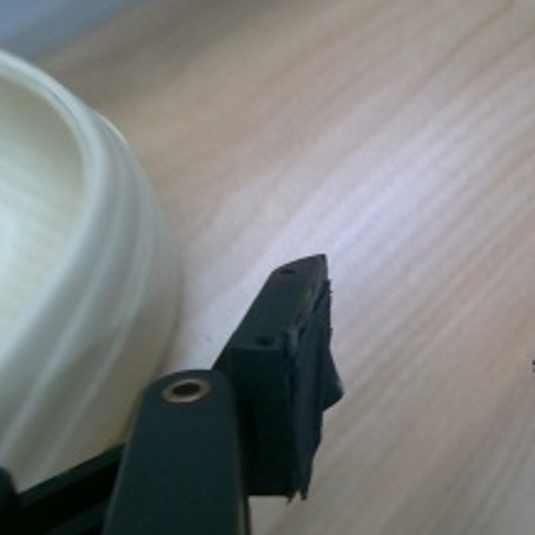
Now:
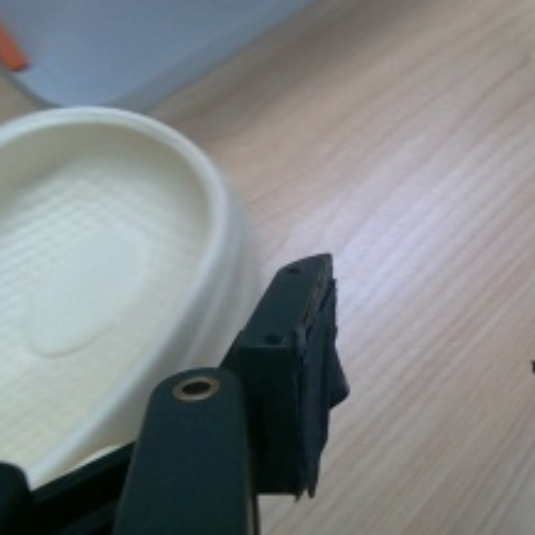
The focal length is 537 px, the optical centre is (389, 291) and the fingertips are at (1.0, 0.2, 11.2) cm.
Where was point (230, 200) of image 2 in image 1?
[107, 163]
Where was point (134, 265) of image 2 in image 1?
[0, 247]
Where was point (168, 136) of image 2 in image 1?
[34, 80]
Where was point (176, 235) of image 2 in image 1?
[50, 207]
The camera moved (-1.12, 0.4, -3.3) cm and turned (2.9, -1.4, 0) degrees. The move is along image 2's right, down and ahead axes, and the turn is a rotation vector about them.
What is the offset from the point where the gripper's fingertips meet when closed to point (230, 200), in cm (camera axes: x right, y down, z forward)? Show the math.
Match in image 1: (107, 163)
Lens distortion: small
With the camera's turn undone = (107, 163) rotated by (-2.9, 1.4, 0) degrees = (126, 193)
Disparity in x = 126 - 230 = -104 px
Pixels from centre = 126 - 389 = -263 px
Depth = (focal length * move right - pixels from centre * move ahead) / disparity = (537 * (-1.12) - (-263) * (-3.3)) / (-104) = (-601.44 - 867.9) / (-104) = -1469.34 / (-104) = 14.1 cm
Right of the camera = (x - centre x) * depth / focal length = (230 - 389) * 14.1 / 537 = -4.2 cm
Down from the camera = (y - centre y) * depth / focal length = (200 - 291) * 14.1 / 537 = -2.4 cm
From the fingertips = (right, down, depth) - fingertips = (-4.2, -2.4, 14.1) - (1.0, 0.2, 11.2) = (-5.2, -2.6, 2.9) cm
Between the fingers? no
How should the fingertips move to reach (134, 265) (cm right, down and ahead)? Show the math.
Match in image 1: (0, 247)
Lens distortion: small
With the camera's turn undone = (0, 247) rotated by (-2.9, 1.4, 0) degrees = (21, 275)
Disparity in x = 21 - 134 = -113 px
Pixels from centre = 21 - 389 = -368 px
Depth = (focal length * move right - pixels from centre * move ahead) / disparity = (537 * (-1.12) - (-368) * (-3.3)) / (-113) = (-601.44 - 1214.4) / (-113) = -1815.84 / (-113) = 16.1 cm
Right of the camera = (x - centre x) * depth / focal length = (134 - 389) * 16.1 / 537 = -7.6 cm
Down from the camera = (y - centre y) * depth / focal length = (265 - 291) * 16.1 / 537 = -0.8 cm
From the fingertips = (right, down, depth) - fingertips = (-7.6, -0.8, 16.1) - (1.0, 0.2, 11.2) = (-8.6, -1.0, 4.9) cm
Between the fingers? no
